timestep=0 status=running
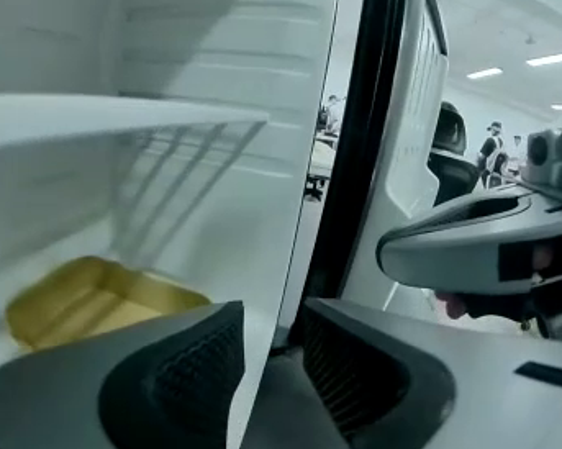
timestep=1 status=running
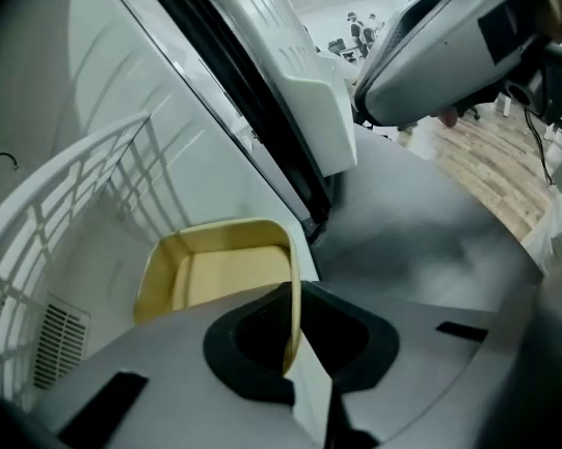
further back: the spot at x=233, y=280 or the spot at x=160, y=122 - the spot at x=233, y=280
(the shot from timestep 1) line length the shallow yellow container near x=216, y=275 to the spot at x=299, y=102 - 21 cm
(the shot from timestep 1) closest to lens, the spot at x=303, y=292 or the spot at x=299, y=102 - the spot at x=303, y=292
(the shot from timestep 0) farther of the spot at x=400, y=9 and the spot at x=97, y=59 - the spot at x=97, y=59
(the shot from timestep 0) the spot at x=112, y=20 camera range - 15 cm
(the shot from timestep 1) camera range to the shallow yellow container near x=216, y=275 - 16 cm
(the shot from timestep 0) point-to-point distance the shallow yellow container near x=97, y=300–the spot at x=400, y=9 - 39 cm
